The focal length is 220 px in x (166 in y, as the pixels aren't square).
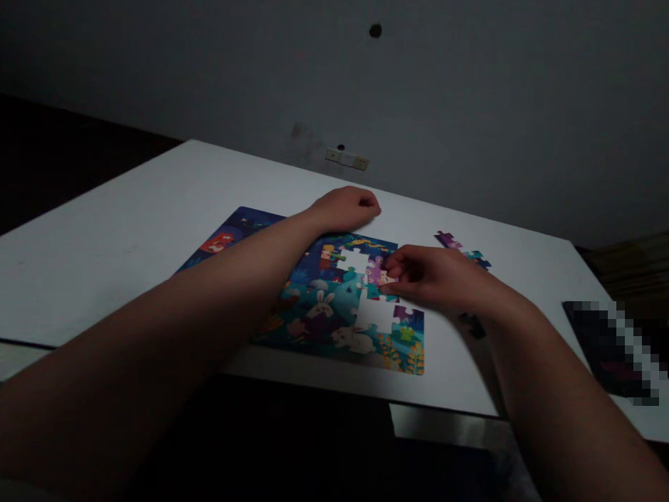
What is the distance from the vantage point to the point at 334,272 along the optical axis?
306 millimetres

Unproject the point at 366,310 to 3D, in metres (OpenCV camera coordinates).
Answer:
(0.042, 0.100, 0.279)

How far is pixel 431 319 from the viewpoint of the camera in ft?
0.95

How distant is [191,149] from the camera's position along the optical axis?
0.42 meters

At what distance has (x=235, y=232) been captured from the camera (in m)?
0.32

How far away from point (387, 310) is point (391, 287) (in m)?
0.04

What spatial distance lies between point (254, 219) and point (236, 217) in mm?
25

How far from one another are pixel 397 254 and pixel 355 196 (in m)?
0.13

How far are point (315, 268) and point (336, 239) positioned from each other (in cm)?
7.7

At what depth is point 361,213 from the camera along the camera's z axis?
324 millimetres

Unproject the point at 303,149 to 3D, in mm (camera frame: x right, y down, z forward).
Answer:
(-169, -738, 1205)

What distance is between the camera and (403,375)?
0.24 metres

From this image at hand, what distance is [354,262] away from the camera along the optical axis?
324 mm

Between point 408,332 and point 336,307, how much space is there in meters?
0.10

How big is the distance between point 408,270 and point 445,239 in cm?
15.2

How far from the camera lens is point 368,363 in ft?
0.78

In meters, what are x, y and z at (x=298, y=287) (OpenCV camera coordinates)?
(-0.044, 0.061, 0.281)

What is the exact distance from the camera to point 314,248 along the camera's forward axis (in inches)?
12.80
